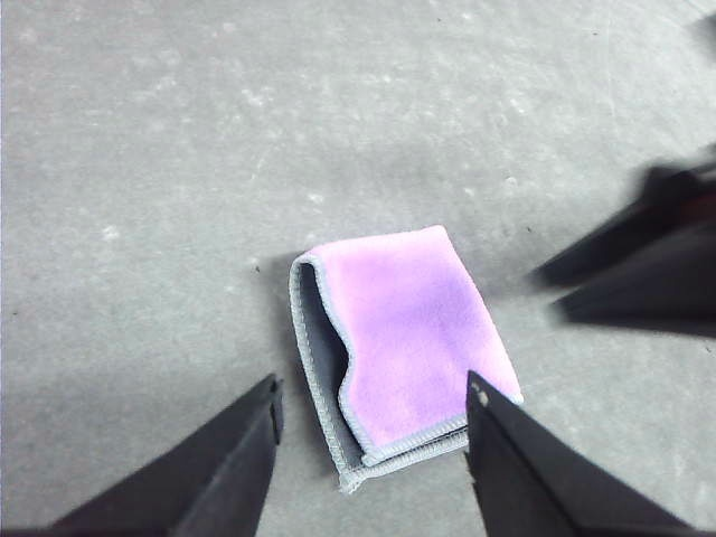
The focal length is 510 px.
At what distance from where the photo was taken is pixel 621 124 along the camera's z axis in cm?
53.6

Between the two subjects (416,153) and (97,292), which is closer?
(97,292)

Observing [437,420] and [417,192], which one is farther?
[417,192]

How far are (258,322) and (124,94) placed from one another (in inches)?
7.02

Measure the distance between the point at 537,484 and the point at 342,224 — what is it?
0.893ft

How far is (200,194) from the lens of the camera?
315 millimetres

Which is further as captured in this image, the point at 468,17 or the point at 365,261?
the point at 468,17

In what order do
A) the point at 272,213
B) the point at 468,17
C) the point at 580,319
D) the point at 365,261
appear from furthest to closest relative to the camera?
the point at 468,17
the point at 272,213
the point at 365,261
the point at 580,319

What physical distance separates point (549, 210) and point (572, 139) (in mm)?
110

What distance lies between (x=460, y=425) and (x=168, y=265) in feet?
0.61

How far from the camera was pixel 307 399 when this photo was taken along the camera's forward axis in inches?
10.84

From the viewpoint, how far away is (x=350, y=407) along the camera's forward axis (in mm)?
270

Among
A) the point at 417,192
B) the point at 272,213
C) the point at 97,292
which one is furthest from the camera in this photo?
the point at 417,192

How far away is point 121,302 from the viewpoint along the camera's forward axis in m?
0.27

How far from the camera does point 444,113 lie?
439 mm

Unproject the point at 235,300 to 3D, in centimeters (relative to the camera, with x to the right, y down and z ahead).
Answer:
(-7.8, 1.9, 28.9)

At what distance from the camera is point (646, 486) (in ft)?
1.07

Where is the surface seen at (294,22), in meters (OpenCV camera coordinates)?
(-0.065, -0.204, 0.426)

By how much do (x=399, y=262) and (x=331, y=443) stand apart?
0.11 m

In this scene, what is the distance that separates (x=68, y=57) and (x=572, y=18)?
21.62 inches

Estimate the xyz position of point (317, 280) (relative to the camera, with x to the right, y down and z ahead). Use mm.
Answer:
(-31, 7, 280)

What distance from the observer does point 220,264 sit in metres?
0.30

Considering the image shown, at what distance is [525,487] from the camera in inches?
3.37
